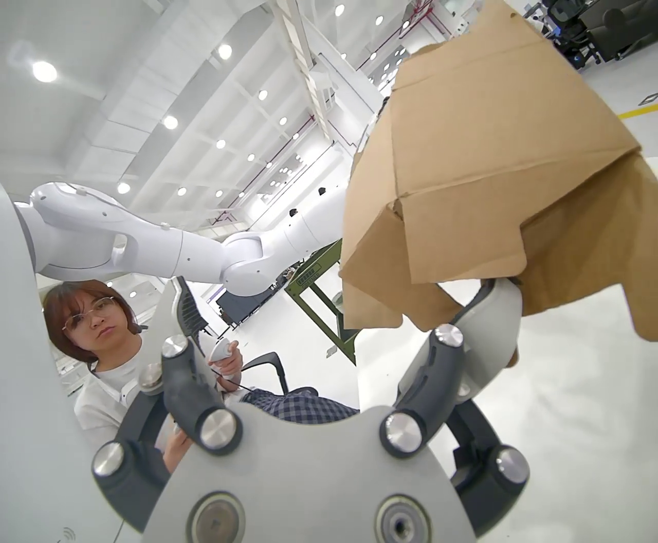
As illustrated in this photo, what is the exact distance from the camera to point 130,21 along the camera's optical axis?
8.762 feet

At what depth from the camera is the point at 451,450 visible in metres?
0.25

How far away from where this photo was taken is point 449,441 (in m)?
0.26

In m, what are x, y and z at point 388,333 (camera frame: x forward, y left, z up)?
(0.516, -0.135, -0.149)

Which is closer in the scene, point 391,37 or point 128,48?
point 128,48

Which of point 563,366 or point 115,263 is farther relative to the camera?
point 115,263

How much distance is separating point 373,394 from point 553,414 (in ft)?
0.85

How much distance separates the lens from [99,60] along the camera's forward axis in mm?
2768

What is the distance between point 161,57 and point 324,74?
10.811 feet

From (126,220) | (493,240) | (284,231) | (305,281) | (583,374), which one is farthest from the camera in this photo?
(305,281)

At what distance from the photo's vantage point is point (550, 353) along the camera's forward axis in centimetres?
24.4

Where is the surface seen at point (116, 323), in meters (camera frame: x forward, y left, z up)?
(0.583, 0.518, -0.149)

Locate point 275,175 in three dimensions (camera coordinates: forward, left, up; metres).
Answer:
(6.873, 1.409, 2.490)

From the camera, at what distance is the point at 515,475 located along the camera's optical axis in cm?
6.1

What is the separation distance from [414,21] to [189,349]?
837.5cm

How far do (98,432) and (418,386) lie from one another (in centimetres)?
83.2

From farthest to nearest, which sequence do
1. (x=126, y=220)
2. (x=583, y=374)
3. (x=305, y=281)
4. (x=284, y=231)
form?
(x=305, y=281) → (x=284, y=231) → (x=126, y=220) → (x=583, y=374)

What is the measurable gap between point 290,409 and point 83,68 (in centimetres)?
460.9

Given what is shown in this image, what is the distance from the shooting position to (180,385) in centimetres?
6.8

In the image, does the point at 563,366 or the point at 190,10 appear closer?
the point at 563,366

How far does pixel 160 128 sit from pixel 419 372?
221.50 inches

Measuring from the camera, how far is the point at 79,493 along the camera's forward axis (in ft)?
0.57

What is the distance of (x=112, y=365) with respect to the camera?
59.1 cm
